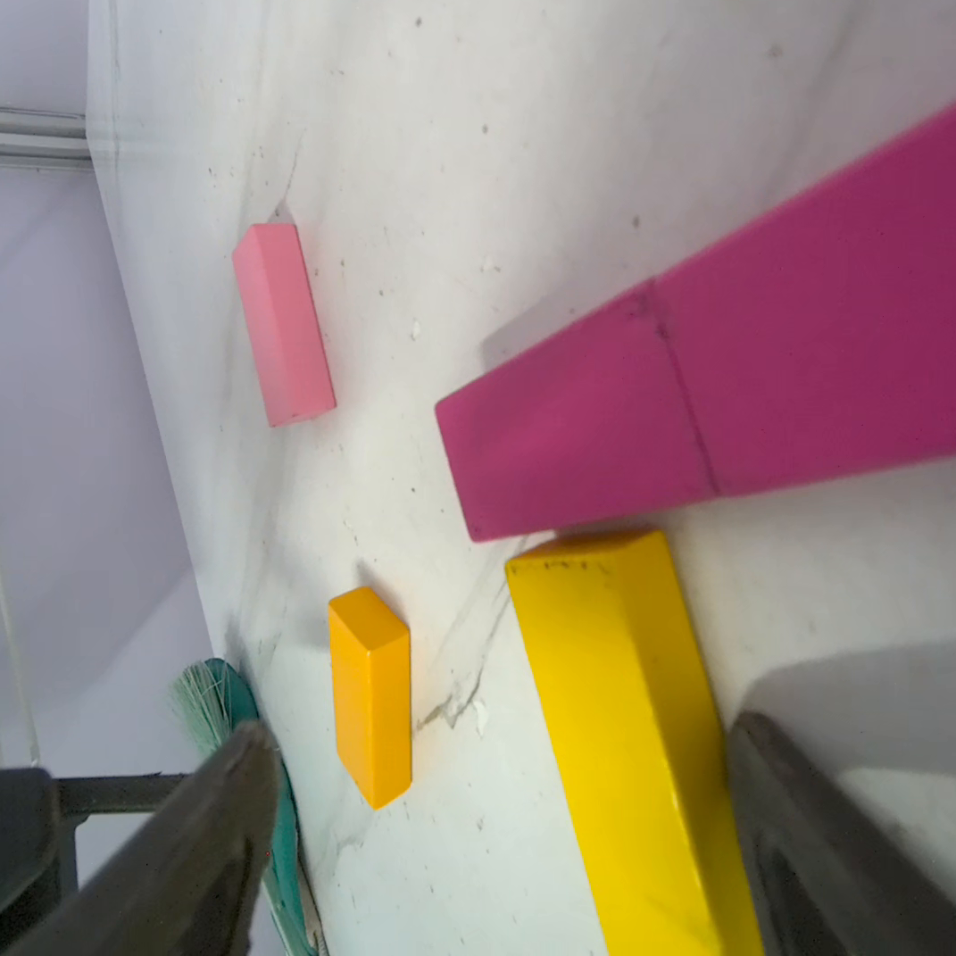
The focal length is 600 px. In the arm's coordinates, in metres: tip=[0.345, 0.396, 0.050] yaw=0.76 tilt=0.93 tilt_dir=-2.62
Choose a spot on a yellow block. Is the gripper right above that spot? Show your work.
Yellow block: pixel (626, 720)
Spot straight below the gripper: (585, 698)
Offset right in the image ≈ 0.009 m
Offset up in the image ≈ 0.002 m
Image right, in the arm's axes = (cos(yaw), sin(yaw)) = (cos(0.76), sin(0.76)) = (0.725, 0.689)
Image up, in the arm's axes = (-sin(yaw), cos(yaw)) = (-0.689, 0.725)
Move = offset right × image right + offset up × image up = 0.009 × (0.725, 0.689) + 0.002 × (-0.689, 0.725) = (0.005, 0.008) m
Goal = tip + move = (0.345, 0.396) + (0.005, 0.008) = (0.350, 0.404) m
Distance to move = √(0.005² + 0.008²) = 0.009 m
Lined up (within 0.02 m)? 0.009 < 0.02, so yes
